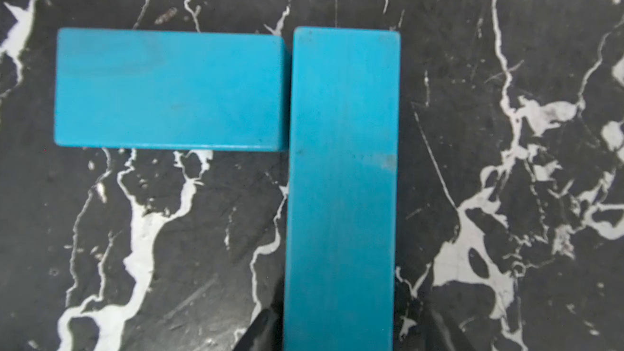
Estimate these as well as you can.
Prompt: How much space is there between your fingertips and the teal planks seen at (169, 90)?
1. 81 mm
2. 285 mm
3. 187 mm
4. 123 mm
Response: 1

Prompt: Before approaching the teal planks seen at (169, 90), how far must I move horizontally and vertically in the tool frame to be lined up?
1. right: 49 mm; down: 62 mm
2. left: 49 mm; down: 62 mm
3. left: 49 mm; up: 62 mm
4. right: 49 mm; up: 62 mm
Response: 3

